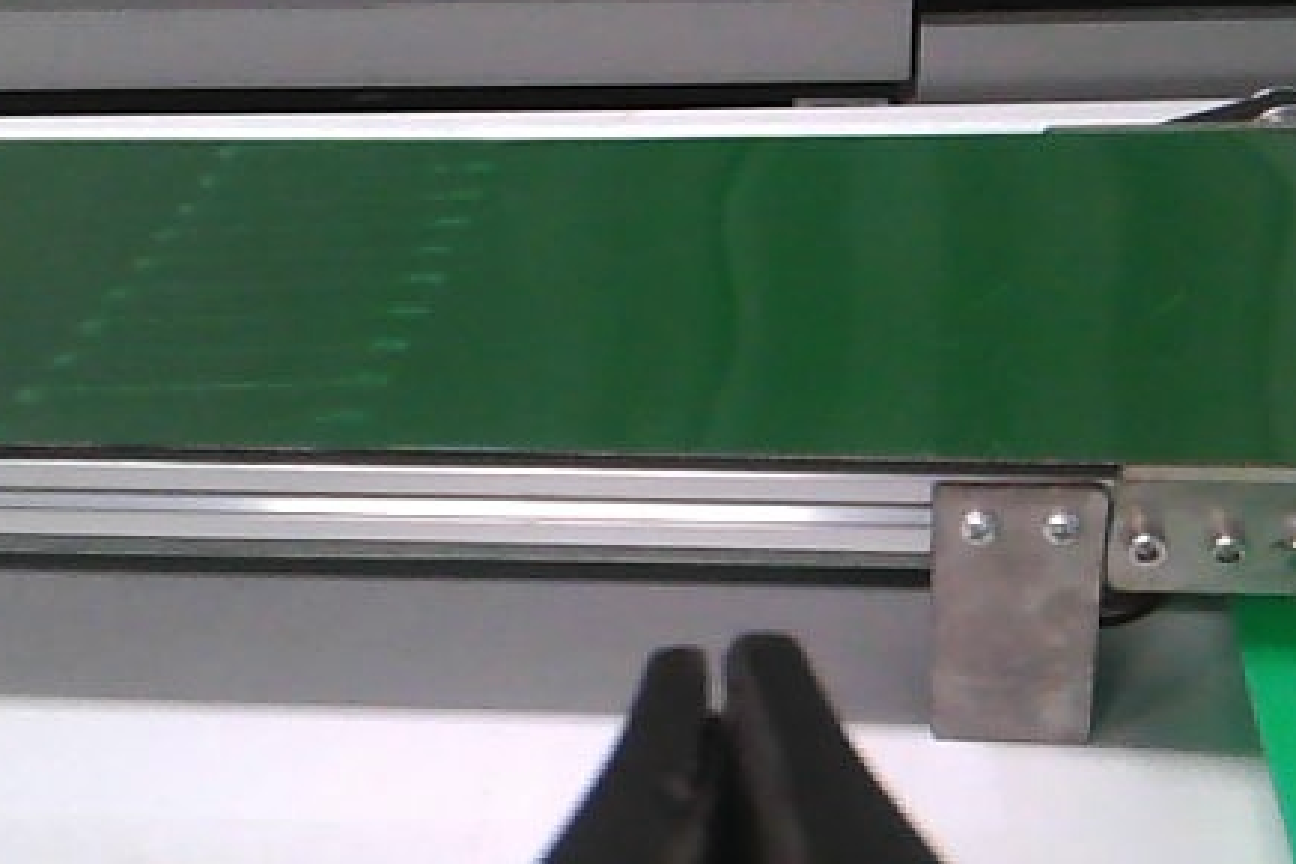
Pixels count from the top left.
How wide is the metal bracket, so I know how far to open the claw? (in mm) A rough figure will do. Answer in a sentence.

The estimated width of the metal bracket is 32 mm.

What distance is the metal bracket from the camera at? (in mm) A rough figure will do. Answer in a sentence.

The depth at the metal bracket is 287 mm.

